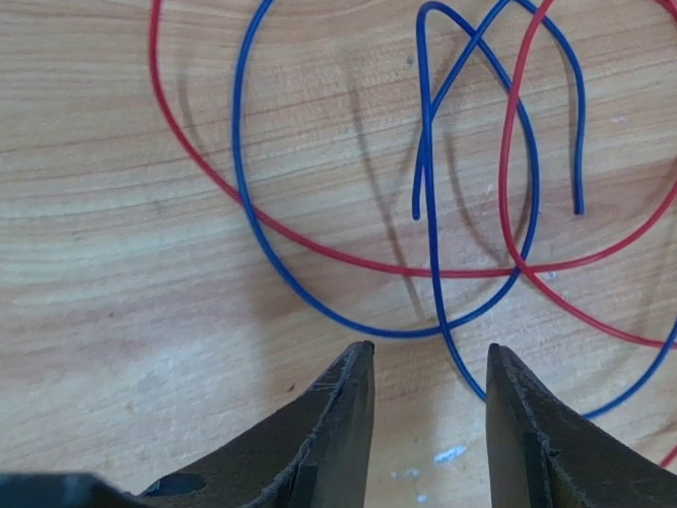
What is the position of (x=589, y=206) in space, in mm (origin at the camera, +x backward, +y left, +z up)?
(-168, -67, 13)

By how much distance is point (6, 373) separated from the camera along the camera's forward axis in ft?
0.530

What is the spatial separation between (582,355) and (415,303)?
48mm

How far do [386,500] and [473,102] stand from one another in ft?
0.343

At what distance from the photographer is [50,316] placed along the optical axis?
0.531 feet

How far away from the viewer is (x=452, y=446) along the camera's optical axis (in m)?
0.168

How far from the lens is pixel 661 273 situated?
0.170 meters

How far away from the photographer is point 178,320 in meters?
0.163

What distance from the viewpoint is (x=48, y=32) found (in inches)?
6.31

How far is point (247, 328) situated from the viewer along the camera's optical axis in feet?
0.539

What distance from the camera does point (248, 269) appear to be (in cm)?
16.4

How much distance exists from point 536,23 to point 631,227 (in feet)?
0.193

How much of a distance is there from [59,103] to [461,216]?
97 millimetres

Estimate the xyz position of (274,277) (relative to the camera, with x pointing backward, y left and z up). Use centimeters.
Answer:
(-16.4, 1.5, -0.6)

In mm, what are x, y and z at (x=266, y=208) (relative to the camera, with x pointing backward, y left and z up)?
(-164, 17, 11)

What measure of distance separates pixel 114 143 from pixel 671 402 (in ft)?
0.520

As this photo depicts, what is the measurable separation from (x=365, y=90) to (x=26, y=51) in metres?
0.076

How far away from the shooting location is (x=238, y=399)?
16.5 cm
